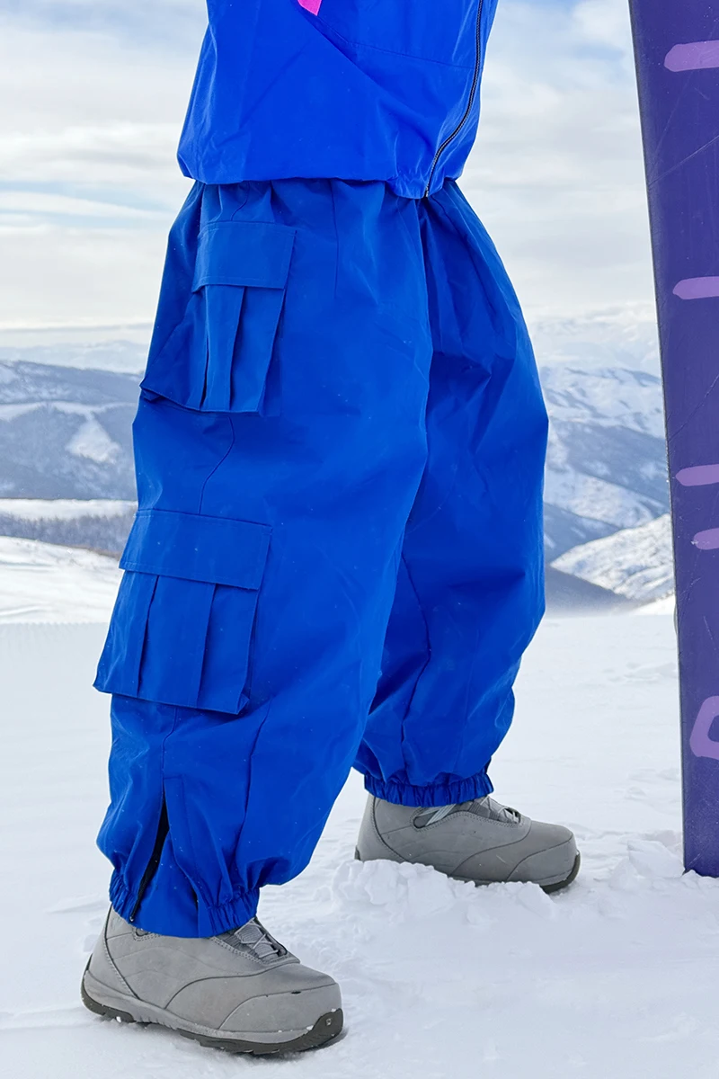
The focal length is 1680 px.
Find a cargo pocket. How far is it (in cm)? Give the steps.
Pixel: (185, 610)
Edges: (164, 703), (209, 518)
Span in the image = √((209 − 164)² + (703 − 518)²) = 190 px
Actual span ≈ 21.2 cm
Distance from the camera = focal length × actual span ÷ span in the image = 1680 × 21.2 ÷ 190 = 187.5 cm
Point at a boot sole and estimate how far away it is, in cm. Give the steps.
Pixel: (217, 1041)
Edges: (84, 1004), (332, 1039)
Span in the image = √((332 − 84)² + (1039 − 1004)²) = 250 px
Actual span ≈ 27.7 cm
Distance from the camera = focal length × actual span ÷ span in the image = 1680 × 27.7 ÷ 250 = 186.1 cm
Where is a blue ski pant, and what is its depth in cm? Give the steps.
Pixel: (317, 535)
Edges: (226, 929), (387, 190)
Span in the image = √((387 − 226)² + (929 − 190)²) = 756 px
Actual span ≈ 85.8 cm
Distance from the camera = focal length × actual span ÷ span in the image = 1680 × 85.8 ÷ 756 = 190.7 cm
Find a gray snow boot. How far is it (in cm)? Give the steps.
Pixel: (212, 987)
Edges: (87, 964), (340, 1013)
Span in the image = √((340 − 87)² + (1013 − 964)²) = 258 px
Actual span ≈ 28.8 cm
Distance from the camera = focal length × actual span ÷ span in the image = 1680 × 28.8 ÷ 258 = 187.5 cm
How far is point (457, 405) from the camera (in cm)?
220.5
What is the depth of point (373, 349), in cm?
191.5
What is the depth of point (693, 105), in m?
2.21
